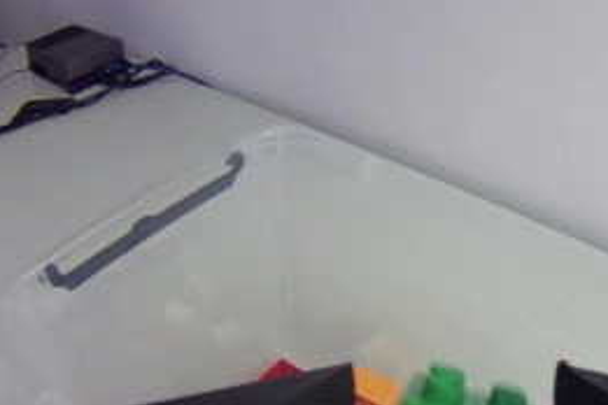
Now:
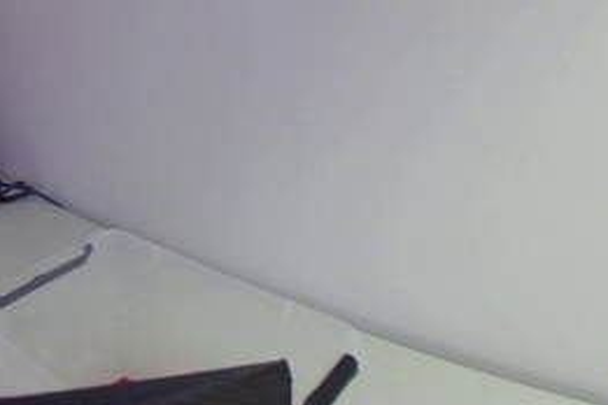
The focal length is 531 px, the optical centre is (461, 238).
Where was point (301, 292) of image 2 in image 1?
[552, 209]
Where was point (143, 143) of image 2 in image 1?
[321, 1]
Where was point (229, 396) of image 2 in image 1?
on the gripper
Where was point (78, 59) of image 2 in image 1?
out of view
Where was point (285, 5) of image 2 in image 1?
out of view
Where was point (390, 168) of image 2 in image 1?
out of view
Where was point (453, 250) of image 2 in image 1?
out of view
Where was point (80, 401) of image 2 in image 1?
on the gripper
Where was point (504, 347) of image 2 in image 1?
out of view
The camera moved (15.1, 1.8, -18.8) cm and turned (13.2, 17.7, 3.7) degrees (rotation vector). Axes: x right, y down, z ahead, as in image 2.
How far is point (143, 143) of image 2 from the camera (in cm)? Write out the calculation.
Same point in image 1: (321, 1)
Lens distortion: too large to triangulate
Estimated depth ≈ 69.2 cm
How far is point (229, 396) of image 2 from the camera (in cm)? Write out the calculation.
Same point in image 1: it moves with the camera, so can't triangulate
Estimated depth ≈ 7.5 cm
